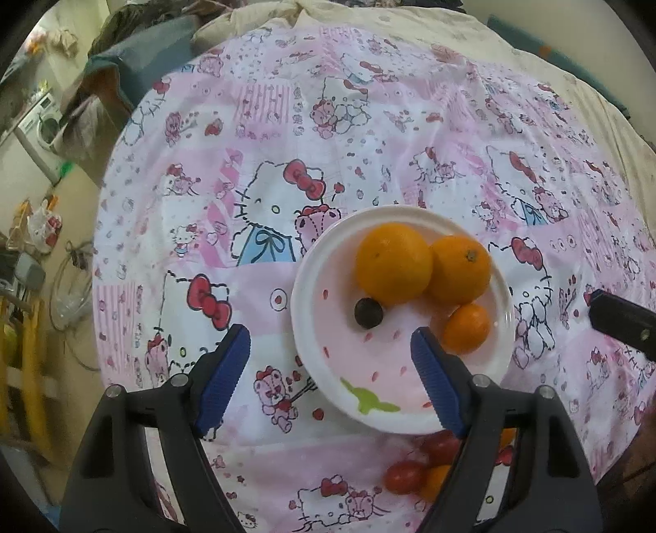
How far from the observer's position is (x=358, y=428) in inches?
6.41

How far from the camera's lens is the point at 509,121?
29.6 centimetres

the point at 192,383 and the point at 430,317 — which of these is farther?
the point at 430,317

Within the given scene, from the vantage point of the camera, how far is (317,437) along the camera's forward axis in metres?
0.159

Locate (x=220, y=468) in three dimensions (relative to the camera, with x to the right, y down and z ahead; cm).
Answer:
(-8.1, 15.2, 12.8)

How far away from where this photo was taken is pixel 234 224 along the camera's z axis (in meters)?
0.227

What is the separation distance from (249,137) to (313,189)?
0.129 m

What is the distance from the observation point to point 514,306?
204 mm

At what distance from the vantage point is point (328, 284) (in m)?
0.208

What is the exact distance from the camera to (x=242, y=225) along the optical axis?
0.228 meters

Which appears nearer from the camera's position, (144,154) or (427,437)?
(427,437)

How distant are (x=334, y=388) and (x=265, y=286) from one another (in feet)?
0.321

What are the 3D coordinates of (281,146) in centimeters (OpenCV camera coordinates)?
(-6.0, -14.4, 28.5)

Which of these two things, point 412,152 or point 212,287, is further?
point 412,152

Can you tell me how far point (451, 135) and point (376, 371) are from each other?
33.2 centimetres

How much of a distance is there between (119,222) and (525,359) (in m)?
0.464

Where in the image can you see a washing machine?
(38, 123)

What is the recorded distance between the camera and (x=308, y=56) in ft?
1.177
